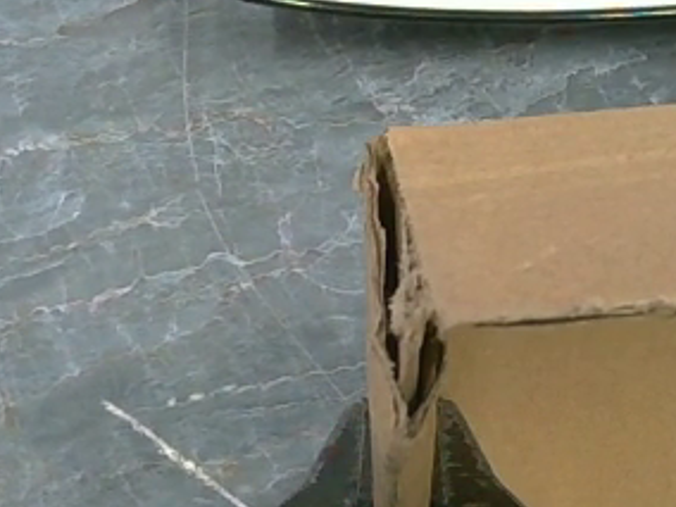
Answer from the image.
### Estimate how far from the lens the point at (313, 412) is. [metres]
0.266

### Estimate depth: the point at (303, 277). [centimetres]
28.7

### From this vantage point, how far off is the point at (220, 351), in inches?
10.9

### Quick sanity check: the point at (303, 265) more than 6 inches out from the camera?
yes

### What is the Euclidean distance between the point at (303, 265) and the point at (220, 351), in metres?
0.037

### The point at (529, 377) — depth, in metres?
0.160

